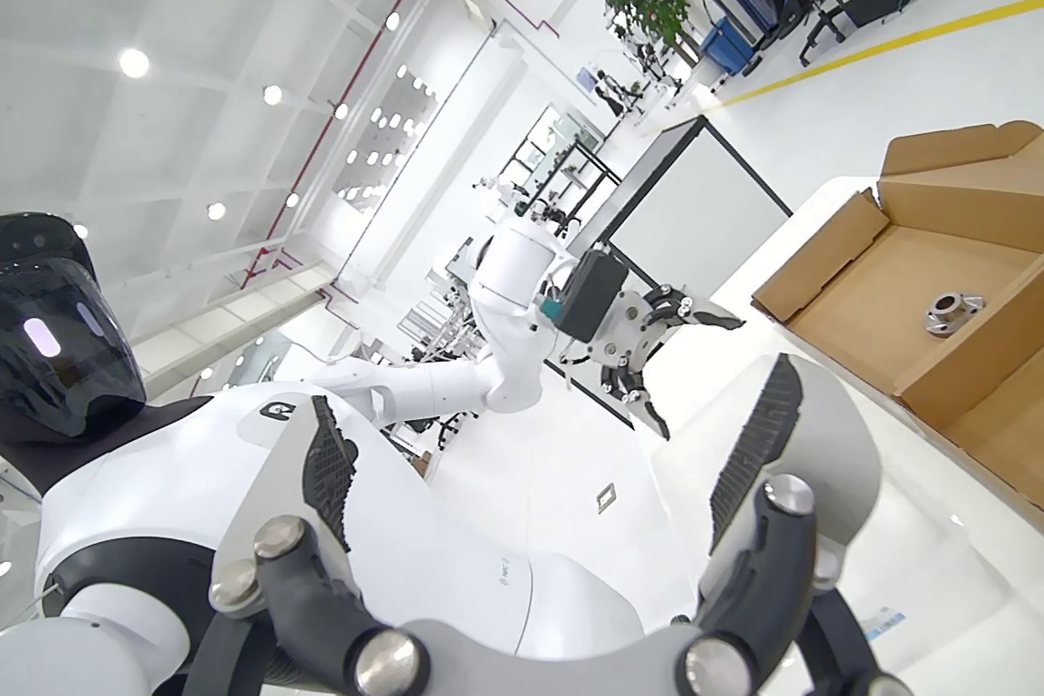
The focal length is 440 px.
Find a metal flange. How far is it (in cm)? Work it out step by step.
Pixel: (953, 308)
Edges: (927, 332), (971, 293)
Size in the image = sqrt((971 - 927)**2 + (332 - 293)**2) = 59 px
Actual size ~ 5.9 cm
Distance = focal length * actual size / size in the image = 440 * 5.9 / 59 = 44.0 cm
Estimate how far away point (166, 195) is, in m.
4.080
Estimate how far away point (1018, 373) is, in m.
0.356
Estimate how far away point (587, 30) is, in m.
5.137
